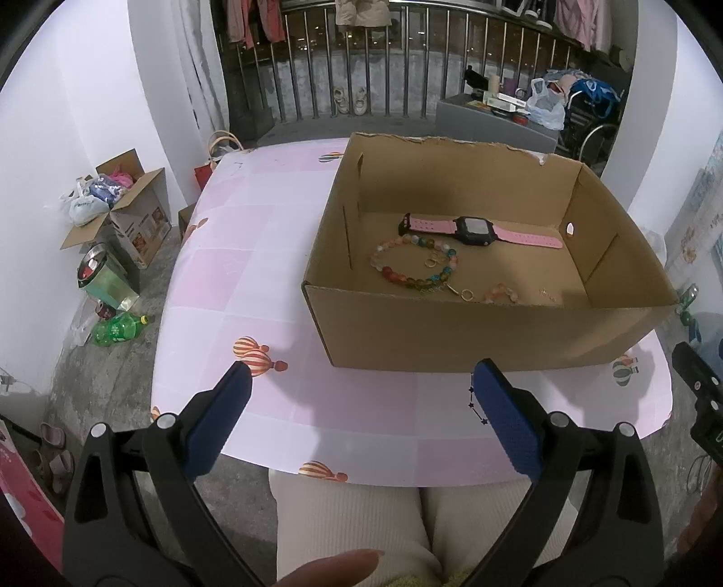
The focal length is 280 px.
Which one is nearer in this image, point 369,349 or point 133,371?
point 369,349

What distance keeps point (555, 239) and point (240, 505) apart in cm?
85.5

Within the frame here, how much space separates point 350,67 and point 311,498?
236.0 centimetres

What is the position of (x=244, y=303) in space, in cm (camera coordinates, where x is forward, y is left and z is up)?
(27.7, 12.7, -1.7)

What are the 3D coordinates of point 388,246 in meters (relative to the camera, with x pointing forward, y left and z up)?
(0.310, -0.028, 0.047)

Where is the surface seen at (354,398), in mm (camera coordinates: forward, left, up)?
(214, 7, -90)

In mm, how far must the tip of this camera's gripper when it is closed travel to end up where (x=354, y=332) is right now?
43

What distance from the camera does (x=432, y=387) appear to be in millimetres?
215

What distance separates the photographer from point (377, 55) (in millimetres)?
1537

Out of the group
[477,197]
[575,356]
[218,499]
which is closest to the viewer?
[575,356]

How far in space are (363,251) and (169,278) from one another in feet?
3.303

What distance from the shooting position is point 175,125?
838 millimetres

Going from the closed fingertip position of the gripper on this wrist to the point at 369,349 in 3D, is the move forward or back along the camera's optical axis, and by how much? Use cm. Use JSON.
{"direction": "forward", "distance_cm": 6.1}

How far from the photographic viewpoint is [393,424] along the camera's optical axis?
198 mm

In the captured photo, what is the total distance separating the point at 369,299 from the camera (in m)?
0.141

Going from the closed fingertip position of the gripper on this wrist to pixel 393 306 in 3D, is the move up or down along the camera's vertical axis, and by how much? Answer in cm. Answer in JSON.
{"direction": "up", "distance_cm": 2.5}

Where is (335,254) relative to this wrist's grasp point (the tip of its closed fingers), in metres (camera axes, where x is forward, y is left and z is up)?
(0.068, 0.020, 0.059)

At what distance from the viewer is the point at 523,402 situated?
0.234ft

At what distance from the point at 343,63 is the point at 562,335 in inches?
90.14

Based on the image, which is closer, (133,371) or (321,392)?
(321,392)

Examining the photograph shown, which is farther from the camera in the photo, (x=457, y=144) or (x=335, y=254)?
(x=457, y=144)

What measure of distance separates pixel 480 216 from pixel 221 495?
831 millimetres

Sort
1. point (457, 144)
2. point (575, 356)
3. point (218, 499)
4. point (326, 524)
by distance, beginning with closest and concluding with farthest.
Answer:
point (326, 524), point (575, 356), point (457, 144), point (218, 499)

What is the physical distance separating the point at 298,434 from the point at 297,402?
28 millimetres

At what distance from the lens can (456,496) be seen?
0.190 m

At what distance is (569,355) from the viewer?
18.3cm

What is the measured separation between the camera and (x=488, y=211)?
1.065 feet
